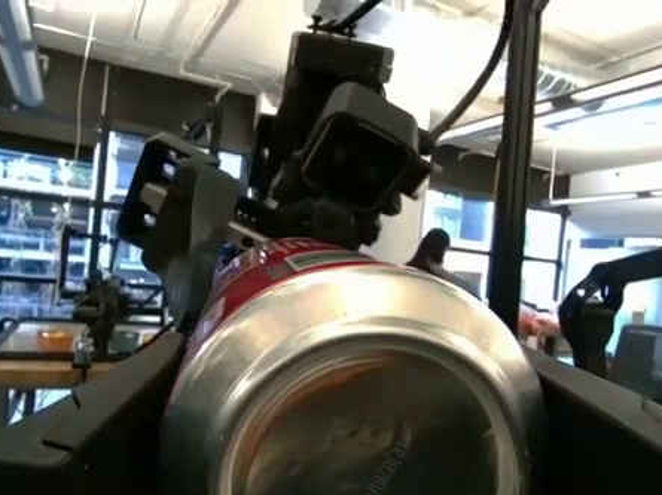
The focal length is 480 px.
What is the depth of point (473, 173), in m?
5.252
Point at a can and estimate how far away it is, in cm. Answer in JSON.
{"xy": [351, 424], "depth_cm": 7.2}
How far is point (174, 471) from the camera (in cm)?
7.2
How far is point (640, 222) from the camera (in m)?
4.913
